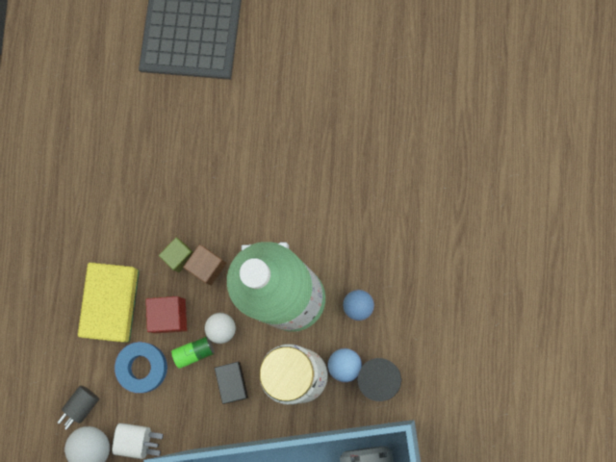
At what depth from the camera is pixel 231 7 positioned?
148.1 cm

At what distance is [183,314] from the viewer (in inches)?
56.03

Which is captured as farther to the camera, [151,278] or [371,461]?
[151,278]

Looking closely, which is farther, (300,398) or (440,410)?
(440,410)

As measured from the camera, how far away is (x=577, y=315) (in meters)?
1.382

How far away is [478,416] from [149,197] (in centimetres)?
53.0

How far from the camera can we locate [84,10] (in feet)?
5.001

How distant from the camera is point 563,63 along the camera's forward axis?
1.433m

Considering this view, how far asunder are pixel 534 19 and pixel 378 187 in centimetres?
31.0

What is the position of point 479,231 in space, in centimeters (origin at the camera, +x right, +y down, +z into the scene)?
(22.6, 0.1, 141.2)

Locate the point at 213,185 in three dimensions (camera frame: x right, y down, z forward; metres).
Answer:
(-0.130, -0.062, 1.464)

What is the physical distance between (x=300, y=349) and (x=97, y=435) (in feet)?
1.005

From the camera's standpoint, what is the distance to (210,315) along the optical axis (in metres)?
1.438

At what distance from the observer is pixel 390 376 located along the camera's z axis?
1360 millimetres

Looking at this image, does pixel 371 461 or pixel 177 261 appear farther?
pixel 177 261

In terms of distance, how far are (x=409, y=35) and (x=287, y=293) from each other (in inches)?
18.60

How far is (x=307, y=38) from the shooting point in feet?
4.854

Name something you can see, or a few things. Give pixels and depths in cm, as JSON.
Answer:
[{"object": "ball", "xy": [219, 327], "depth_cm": 139.4}]
